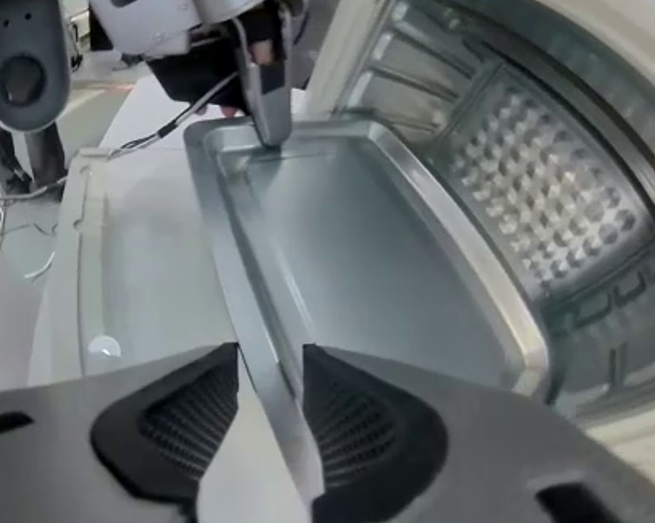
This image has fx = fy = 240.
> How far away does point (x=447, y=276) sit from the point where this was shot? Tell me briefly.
From the viewpoint of this photo, point (x=447, y=276) is 0.187 metres away.
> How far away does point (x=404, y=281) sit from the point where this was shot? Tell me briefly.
From the viewpoint of this photo, point (x=404, y=281) is 0.174 metres away.
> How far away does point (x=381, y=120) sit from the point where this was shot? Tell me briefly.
From the viewpoint of this photo, point (x=381, y=120) is 0.235 metres away.
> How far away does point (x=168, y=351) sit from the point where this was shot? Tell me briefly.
From the viewpoint of this photo, point (x=168, y=351) is 0.136 metres away.
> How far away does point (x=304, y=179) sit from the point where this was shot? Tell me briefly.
From the viewpoint of this photo, point (x=304, y=179) is 0.186 metres away.
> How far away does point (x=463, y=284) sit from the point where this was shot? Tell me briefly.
From the viewpoint of this photo, point (x=463, y=284) is 0.190 metres away.
